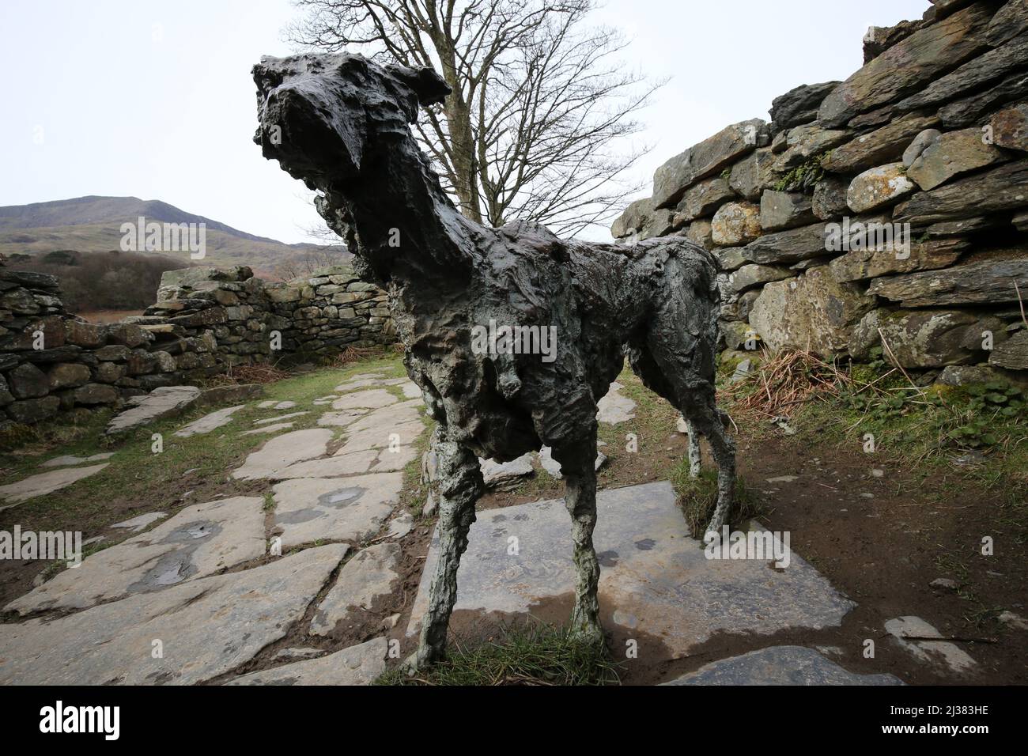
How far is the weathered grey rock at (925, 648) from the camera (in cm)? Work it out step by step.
Edge pixels: (893, 618), (964, 673)
Physical size: about 35.5 cm
Size in the image = sqrt((964 - 893)^2 + (673 - 618)^2) = 90 px
Focal length: about 460 px
Depth = focal length * physical size / size in the image = 460 * 35.5 / 90 = 181.4 cm
